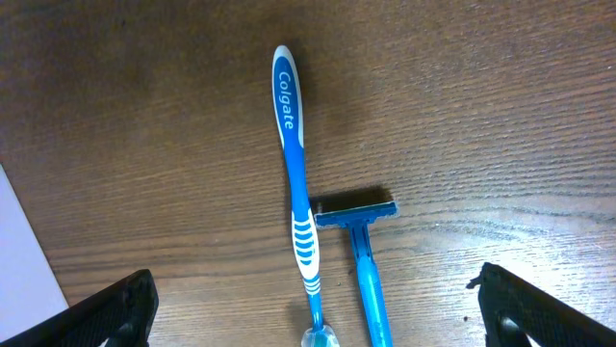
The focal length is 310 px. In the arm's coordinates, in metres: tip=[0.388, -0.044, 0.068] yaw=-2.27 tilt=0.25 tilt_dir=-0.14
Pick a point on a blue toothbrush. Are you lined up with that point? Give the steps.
Blue toothbrush: at (292, 123)
Spot straight below the gripper: (323, 214)
Offset right in the picture ≈ -0.015 m
Offset up in the picture ≈ 0.045 m
Picture right, in the arm's axes = (cos(yaw), sin(yaw)) = (cos(-2.27), sin(-2.27)) = (-0.644, -0.765)
Picture up, in the arm's axes = (-sin(yaw), cos(yaw)) = (0.765, -0.644)
Move = offset right · picture right + offset up · picture up = -0.015 · (-0.644, -0.765) + 0.045 · (0.765, -0.644) = (0.044, -0.018) m
Target = tip + move = (0.388, -0.044) + (0.044, -0.018) = (0.432, -0.062) m
Length of the move = √(0.044² + (-0.018)²) = 0.048 m
Lined up (within 0.02 m)? 0.048 ≥ 0.02, so no
